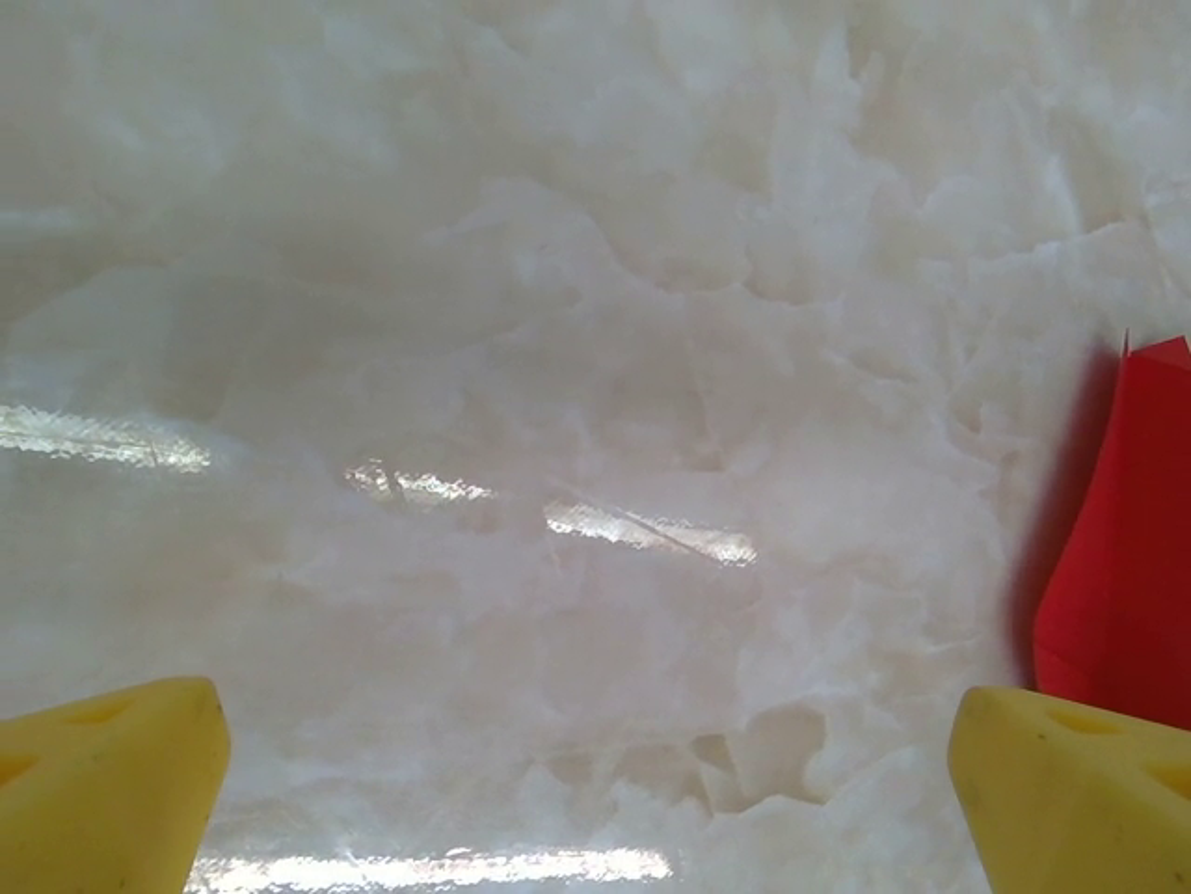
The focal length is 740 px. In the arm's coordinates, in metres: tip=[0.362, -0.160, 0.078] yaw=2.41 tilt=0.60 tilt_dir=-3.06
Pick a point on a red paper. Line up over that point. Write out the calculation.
Red paper: pixel (1113, 615)
Where the gripper would land: (455, 607)
Offset right in the picture ~ 0.201 m
Offset up in the picture ~ -0.019 m
Picture right, in the arm's axes = (cos(yaw), sin(yaw)) = (cos(2.41), sin(2.41)) = (-0.744, 0.668)
Picture up, in the arm's axes = (-sin(yaw), cos(yaw)) = (-0.668, -0.744)
Move = offset right * picture right + offset up * picture up = 0.201 * (-0.744, 0.668) + (-0.019) * (-0.668, -0.744) = (-0.137, 0.148) m
Target = tip + move = (0.362, -0.160) + (-0.137, 0.148) = (0.225, -0.012) m
Distance to move = sqrt((-0.137)**2 + 0.148**2) = 0.202 m
Lined up before the move (within 0.02 m)? 0.202 >= 0.02, so no
